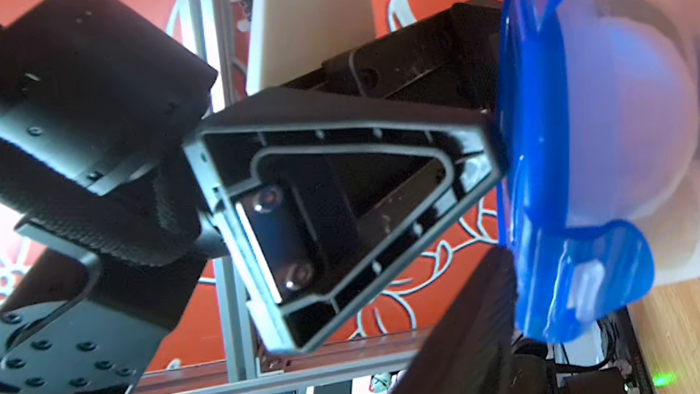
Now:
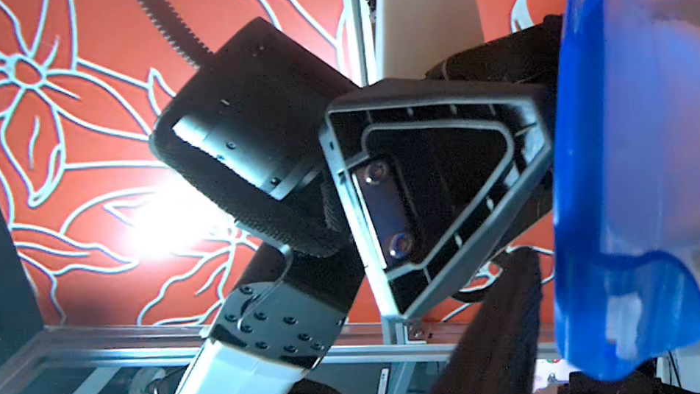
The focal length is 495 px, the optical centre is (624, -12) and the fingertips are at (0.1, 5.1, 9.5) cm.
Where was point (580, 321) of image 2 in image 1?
[543, 291]
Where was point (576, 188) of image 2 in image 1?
[543, 172]
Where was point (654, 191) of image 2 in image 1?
[611, 169]
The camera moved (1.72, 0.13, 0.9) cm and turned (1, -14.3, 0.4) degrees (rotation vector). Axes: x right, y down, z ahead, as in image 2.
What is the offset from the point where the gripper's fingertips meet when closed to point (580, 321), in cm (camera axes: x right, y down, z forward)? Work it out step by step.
Same point in image 1: (543, 291)
Lens distortion: small
With the camera's turn undone = (543, 291) rotated by (-1, 14.3, -0.4) degrees = (669, 300)
Parallax in x = 669 − 580 = 89 px
Pixels from centre = 669 − 624 = 45 px
Depth = (focal length × move right − pixels from centre × move ahead) ÷ parallax = (495 × 1.72 − 45 × 0.9) ÷ 89 = (851.4 − 40.5) ÷ 89 = 810.9 ÷ 89 = 9.1 cm
Right of the camera ≈ -0.8 cm
Down from the camera ≈ 5.7 cm
Offset = (right, down, depth) − fingertips = (-0.8, 5.7, 9.1) − (0.1, 5.1, 9.5) = (-0.9, 0.6, -0.4) cm
Would closing now pinch that exact spot? yes
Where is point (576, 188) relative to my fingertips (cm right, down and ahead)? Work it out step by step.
Same point in image 1: (543, 172)
Lens distortion: small
With the camera's turn undone = (543, 172) rotated by (-1, 14.3, -0.4) degrees = (669, 180)
Parallax in x = 669 − 576 = 93 px
Pixels from centre = 669 − 624 = 45 px
Depth = (focal length × move right − pixels from centre × move ahead) ÷ parallax = (495 × 1.72 − 45 × 0.9) ÷ 93 = (851.4 − 40.5) ÷ 93 = 810.9 ÷ 93 = 8.7 cm
Right of the camera ≈ -0.8 cm
Down from the camera ≈ 3.3 cm
Offset = (right, down, depth) − fingertips = (-0.8, 3.3, 8.7) − (0.1, 5.1, 9.5) = (-0.9, -1.8, -0.8) cm
Would closing now pinch that exact spot? no
